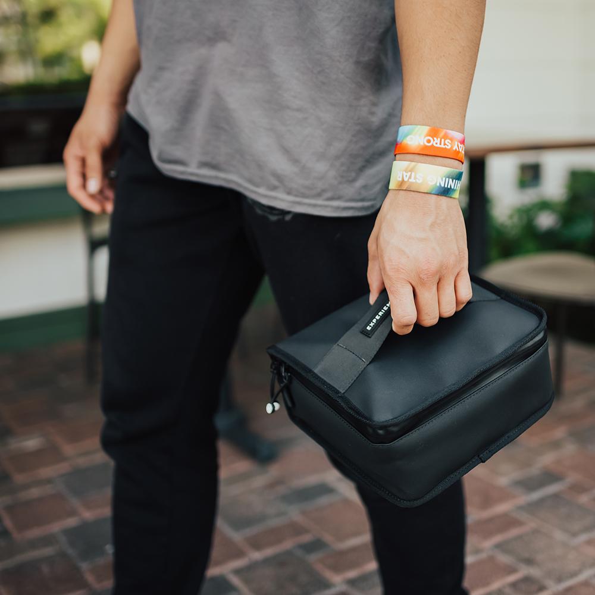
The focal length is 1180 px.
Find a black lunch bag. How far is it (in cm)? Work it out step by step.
Pixel: (417, 390)
Edges: (267, 409), (548, 370)
Apparent span = √((548 − 267)² + (409 − 370)²) = 284 px
True span ≈ 24.8 cm
Distance from the camera = focal length × true span / apparent span = 1180 × 24.8 / 284 = 103.0 cm
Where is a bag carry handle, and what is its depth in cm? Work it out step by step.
Pixel: (368, 341)
Edges: (316, 372), (475, 277)
Apparent span = √((475 − 316)² + (372 − 277)²) = 185 px
True span ≈ 16.1 cm
Distance from the camera = focal length × true span / apparent span = 1180 × 16.1 / 185 = 102.7 cm
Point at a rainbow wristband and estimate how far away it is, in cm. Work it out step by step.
Pixel: (425, 178)
Edges: (390, 174), (460, 183)
Apparent span = √((460 − 390)² + (183 − 174)²) = 71 px
True span ≈ 6.0 cm
Distance from the camera = focal length × true span / apparent span = 1180 × 6.0 / 71 = 99.7 cm
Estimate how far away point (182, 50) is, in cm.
112.2
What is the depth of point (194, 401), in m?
1.26
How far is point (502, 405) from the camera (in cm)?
104.5
